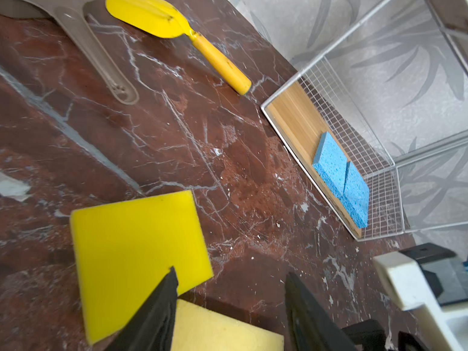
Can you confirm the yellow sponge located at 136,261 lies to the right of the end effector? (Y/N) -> N
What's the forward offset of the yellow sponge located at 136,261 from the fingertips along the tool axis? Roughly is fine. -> 0.04 m or so.
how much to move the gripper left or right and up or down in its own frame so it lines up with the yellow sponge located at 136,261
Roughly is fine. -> Move 0.06 m left and 0.03 m down.
